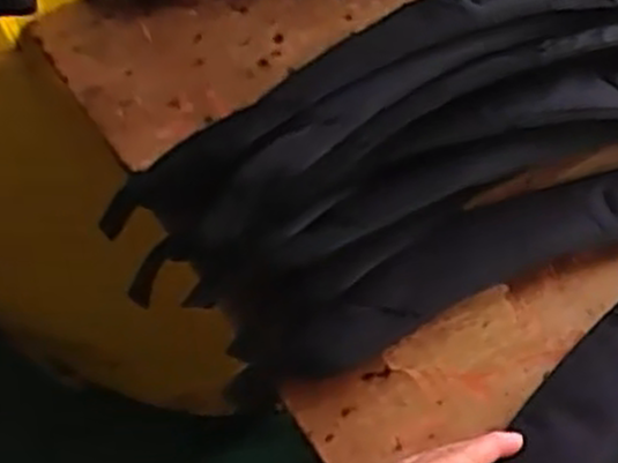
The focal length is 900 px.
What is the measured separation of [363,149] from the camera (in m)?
0.609

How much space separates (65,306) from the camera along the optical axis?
1106mm

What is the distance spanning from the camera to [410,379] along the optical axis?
564 mm

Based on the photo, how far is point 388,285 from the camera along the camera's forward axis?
1.900 ft

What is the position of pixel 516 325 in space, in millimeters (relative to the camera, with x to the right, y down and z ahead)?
(135, 61, 573)

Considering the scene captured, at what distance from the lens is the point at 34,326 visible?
1.179 metres

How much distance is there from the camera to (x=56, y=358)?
4.150 ft

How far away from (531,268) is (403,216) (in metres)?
0.093

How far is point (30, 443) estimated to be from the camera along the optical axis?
1607mm

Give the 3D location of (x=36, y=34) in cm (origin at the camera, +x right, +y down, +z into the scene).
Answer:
(-21.7, -16.4, 83.0)

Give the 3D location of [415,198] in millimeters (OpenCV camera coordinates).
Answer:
(73, -23, 611)

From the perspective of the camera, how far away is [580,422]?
516mm

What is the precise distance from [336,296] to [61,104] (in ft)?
1.322

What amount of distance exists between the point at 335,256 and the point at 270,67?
0.799ft

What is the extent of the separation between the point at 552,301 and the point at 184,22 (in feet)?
1.404

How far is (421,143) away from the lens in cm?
61.8
